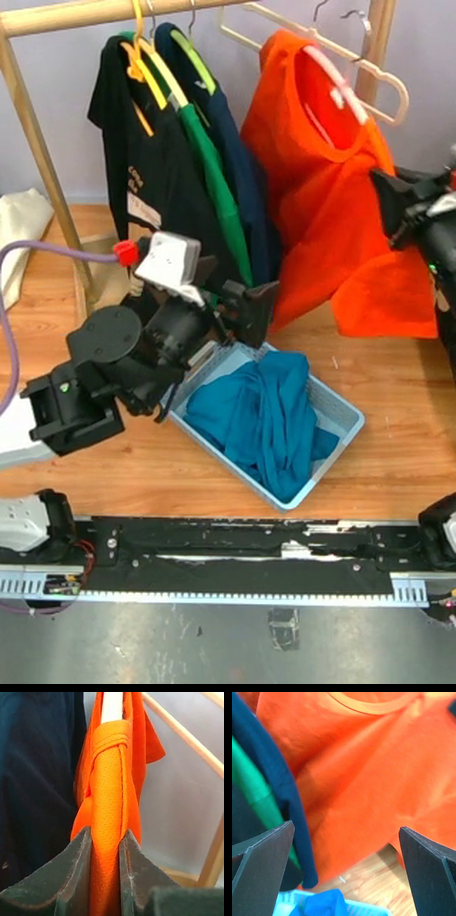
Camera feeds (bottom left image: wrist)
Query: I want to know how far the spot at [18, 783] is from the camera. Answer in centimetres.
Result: About 26.4cm.
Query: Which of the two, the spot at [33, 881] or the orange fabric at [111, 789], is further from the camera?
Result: The orange fabric at [111, 789].
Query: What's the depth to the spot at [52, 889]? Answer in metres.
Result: About 0.078m.
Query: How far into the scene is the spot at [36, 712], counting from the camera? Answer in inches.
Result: About 11.4in.
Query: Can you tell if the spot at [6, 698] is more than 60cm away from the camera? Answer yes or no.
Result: No.
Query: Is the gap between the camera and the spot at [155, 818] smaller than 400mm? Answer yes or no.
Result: No.
